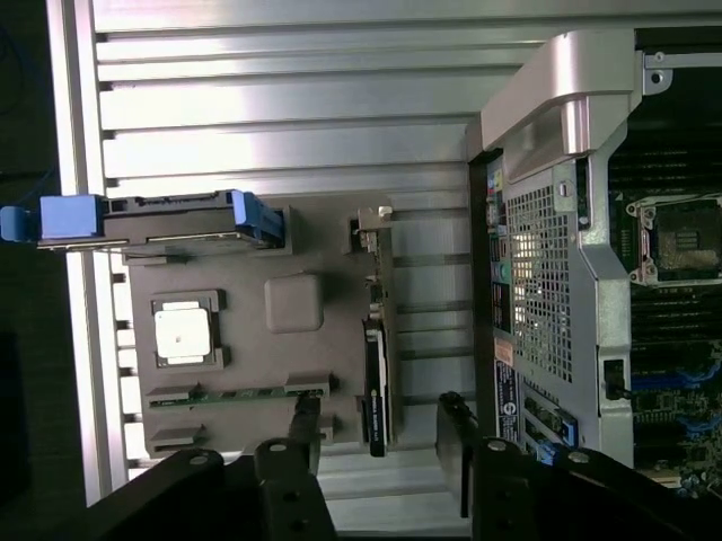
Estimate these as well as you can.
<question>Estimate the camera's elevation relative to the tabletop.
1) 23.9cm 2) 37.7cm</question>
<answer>2</answer>
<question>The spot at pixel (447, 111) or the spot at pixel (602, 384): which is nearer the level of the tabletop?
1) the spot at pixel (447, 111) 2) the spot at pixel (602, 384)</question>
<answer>1</answer>
